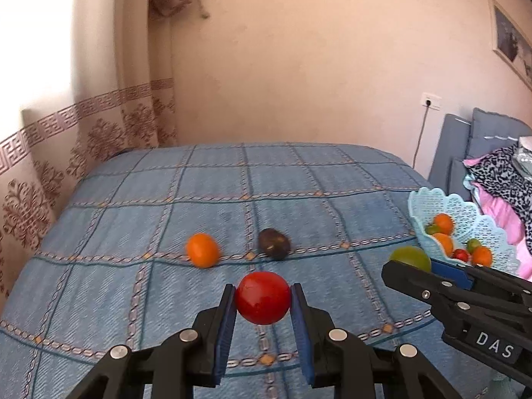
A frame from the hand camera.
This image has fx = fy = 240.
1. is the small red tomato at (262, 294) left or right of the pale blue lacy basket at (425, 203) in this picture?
Left.
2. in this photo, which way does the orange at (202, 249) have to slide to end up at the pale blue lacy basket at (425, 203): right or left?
Right.
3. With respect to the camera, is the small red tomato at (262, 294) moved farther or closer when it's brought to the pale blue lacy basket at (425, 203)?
Farther.
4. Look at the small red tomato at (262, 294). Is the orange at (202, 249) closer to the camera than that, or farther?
Farther.
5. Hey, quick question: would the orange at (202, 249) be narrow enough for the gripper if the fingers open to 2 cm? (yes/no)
No.
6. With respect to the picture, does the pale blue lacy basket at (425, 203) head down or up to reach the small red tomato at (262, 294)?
Down.
